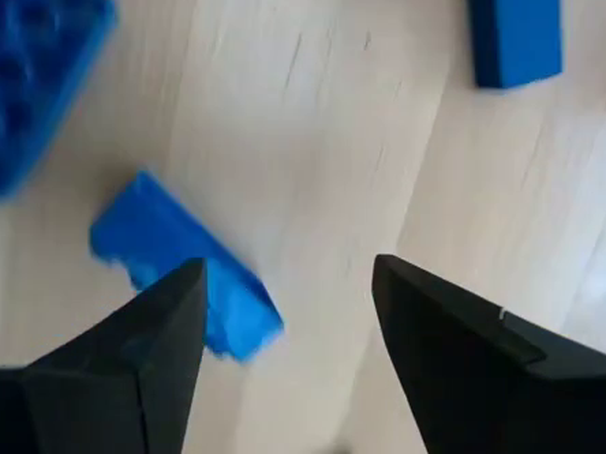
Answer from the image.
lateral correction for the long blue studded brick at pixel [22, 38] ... left
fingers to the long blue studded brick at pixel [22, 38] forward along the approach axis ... 29 mm
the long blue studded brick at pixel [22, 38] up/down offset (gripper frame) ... 57 mm up
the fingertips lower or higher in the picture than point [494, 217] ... lower
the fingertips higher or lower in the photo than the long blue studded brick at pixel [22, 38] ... lower
